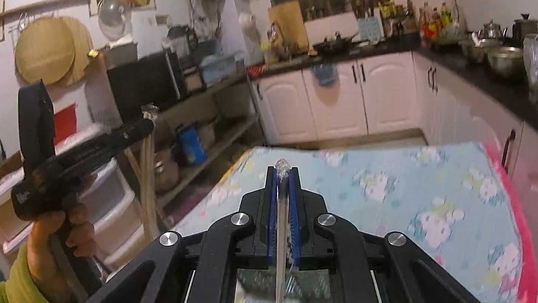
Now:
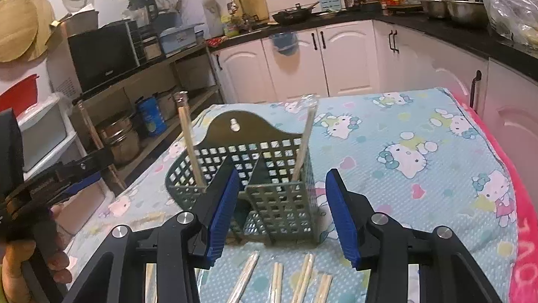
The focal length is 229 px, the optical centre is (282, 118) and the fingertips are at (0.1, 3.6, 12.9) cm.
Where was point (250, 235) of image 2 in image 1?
[288, 294]
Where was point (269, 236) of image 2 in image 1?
[304, 297]
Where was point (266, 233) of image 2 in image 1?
[301, 294]
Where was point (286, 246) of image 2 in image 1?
out of view
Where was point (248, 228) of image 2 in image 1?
[286, 288]
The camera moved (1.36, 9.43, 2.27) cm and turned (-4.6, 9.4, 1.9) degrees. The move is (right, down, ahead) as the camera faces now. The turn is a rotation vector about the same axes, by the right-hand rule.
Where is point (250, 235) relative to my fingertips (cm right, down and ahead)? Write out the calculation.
Same point in image 1: (288, 294)
Lens distortion: too large to triangulate
Depth: about 27.4 cm
Right of the camera: about -4.2 cm
Down from the camera: about 15.6 cm
From the fingertips = (right, down, depth) - fingertips = (-4.2, 15.6, 27.4) - (0.1, 3.6, 12.9) = (-4.3, 12.0, 14.5) cm
Between the fingers? no
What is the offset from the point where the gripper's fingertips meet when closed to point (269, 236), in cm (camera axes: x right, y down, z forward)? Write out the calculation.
Same point in image 1: (304, 297)
Lens distortion: too large to triangulate
Depth: about 26.3 cm
Right of the camera: about -1.6 cm
Down from the camera: about 15.0 cm
From the fingertips = (right, down, depth) - fingertips = (-1.6, 15.0, 26.3) - (0.1, 3.6, 12.9) = (-1.7, 11.4, 13.4) cm
Between the fingers? no
